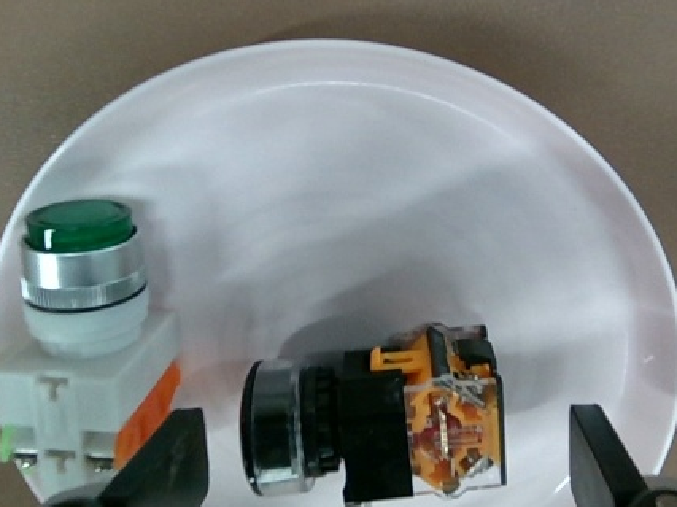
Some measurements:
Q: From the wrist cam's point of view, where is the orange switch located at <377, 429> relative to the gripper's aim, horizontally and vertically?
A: 2 mm left / 1 mm down
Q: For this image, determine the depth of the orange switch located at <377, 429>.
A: 158 mm
